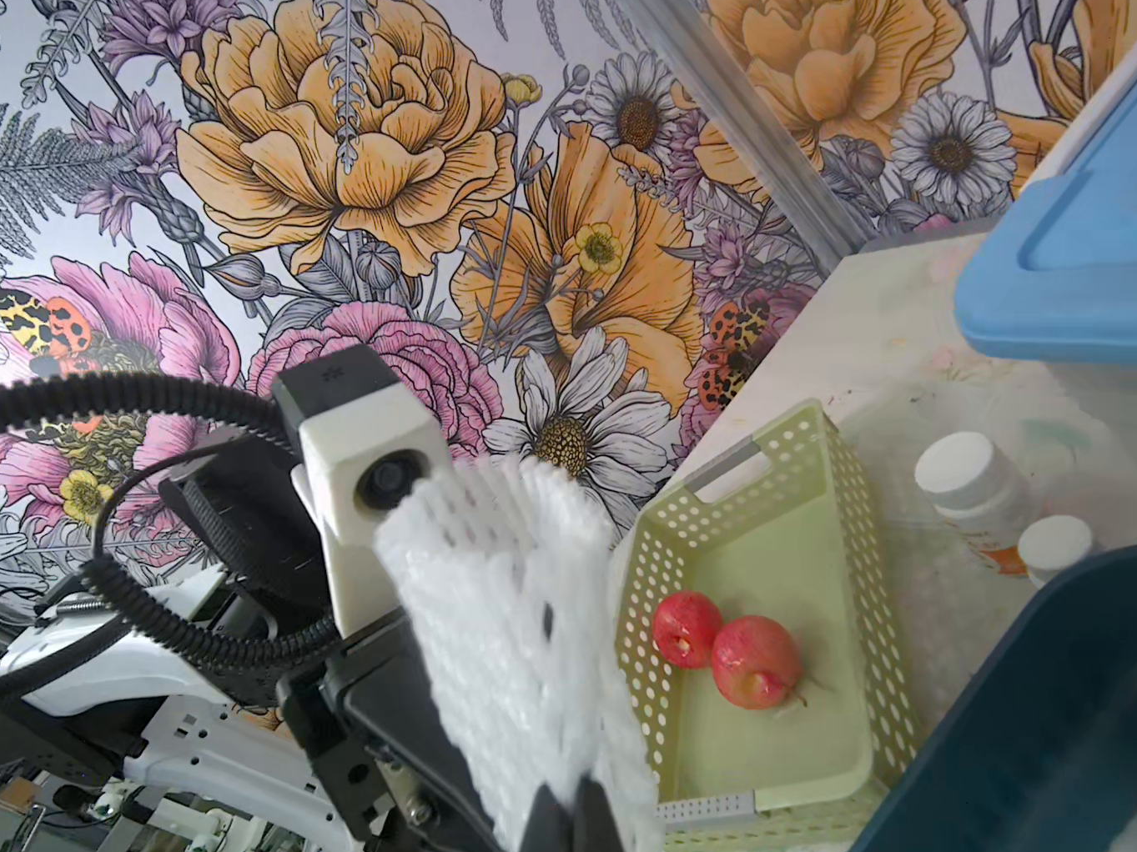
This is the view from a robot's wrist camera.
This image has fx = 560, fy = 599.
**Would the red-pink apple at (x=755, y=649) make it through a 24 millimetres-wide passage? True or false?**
False

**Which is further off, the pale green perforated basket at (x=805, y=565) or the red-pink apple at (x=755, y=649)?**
The pale green perforated basket

